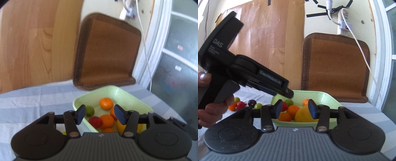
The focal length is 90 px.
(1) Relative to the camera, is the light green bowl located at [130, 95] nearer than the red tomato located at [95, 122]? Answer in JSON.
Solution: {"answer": false}
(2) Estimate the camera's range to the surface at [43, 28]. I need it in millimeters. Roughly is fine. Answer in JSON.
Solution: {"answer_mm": 215}
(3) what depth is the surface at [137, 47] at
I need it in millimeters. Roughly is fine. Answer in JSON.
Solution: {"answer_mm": 484}
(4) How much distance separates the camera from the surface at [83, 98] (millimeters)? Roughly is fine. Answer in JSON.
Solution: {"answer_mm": 229}
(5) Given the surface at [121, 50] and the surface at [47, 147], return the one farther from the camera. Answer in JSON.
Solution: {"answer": "surface at [121, 50]"}
